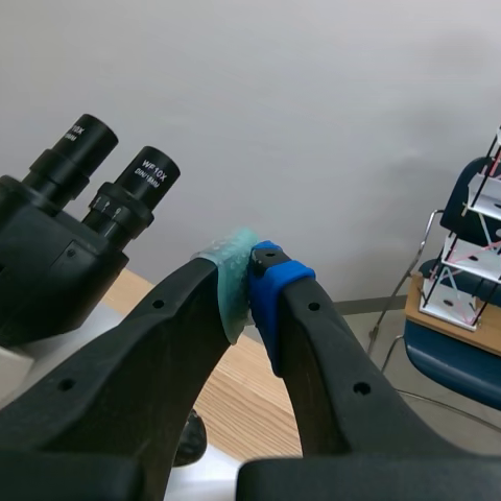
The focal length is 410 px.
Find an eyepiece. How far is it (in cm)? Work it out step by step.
Position in the image: (138, 190)
Edges: (104, 235), (162, 152)
Size in the image = √((162 - 104)² + (235 - 152)²) = 101 px
Physical size ≈ 6.2 cm
Depth = focal length · physical size / size in the image = 410 · 6.2 / 101 = 25.2 cm
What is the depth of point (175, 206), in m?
1.169
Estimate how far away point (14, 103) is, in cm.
88.7
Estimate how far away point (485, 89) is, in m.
1.218
